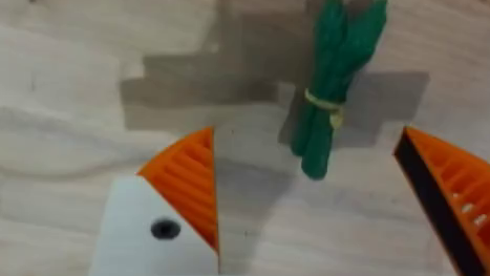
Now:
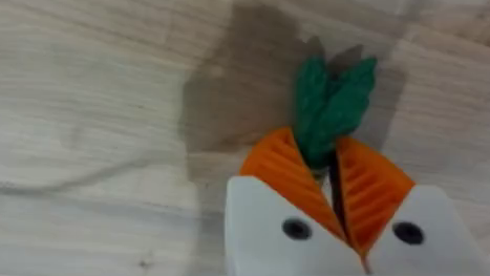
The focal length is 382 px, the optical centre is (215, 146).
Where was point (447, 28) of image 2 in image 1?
out of view
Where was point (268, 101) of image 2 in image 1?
[295, 43]
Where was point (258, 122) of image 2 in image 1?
[286, 64]
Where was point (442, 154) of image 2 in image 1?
[444, 106]
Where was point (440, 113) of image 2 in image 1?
[442, 64]
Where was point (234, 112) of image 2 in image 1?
[266, 53]
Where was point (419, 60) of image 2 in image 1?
[423, 11]
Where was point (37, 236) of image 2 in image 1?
[73, 178]
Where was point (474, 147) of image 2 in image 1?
[472, 99]
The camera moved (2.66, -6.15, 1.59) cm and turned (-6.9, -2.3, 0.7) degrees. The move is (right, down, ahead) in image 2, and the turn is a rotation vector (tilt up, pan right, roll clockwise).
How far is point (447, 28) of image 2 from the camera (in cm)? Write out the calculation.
Match in image 1: out of view, so can't triangulate
Depth by eye ≈ 17.6 cm
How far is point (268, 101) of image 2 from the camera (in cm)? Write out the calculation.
Match in image 1: (295, 43)
Lens distortion: small
With the camera's turn undone = (295, 43) rotated by (6.9, 2.3, -0.7) degrees = (313, -11)
Shift in y = -11 - 101 = -112 px
Pixels from centre = -11 - 146 = -157 px
Depth = (focal length · move down - pixels from centre · move ahead) / shift = (382 · (-6.15) - (-157) · 1.59) / (-112) = (-2349.3 - (-249.63)) / (-112) = -2099.67 / (-112) = 18.7 cm
